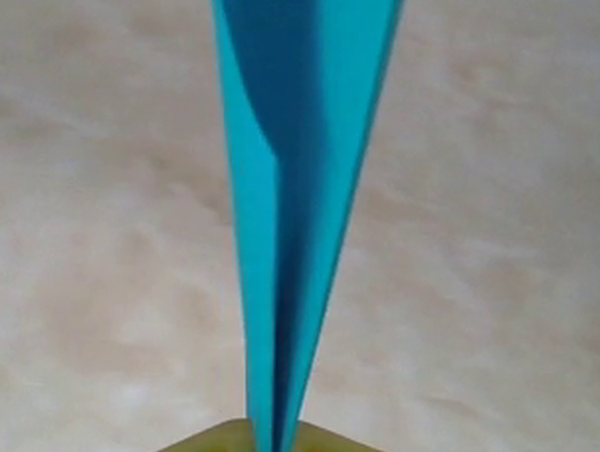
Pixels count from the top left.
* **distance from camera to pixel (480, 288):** 0.32m
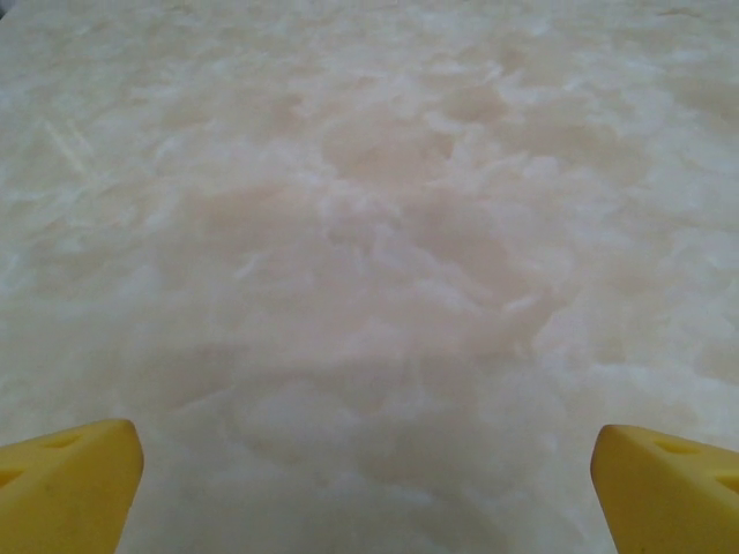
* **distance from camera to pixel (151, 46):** 0.33m
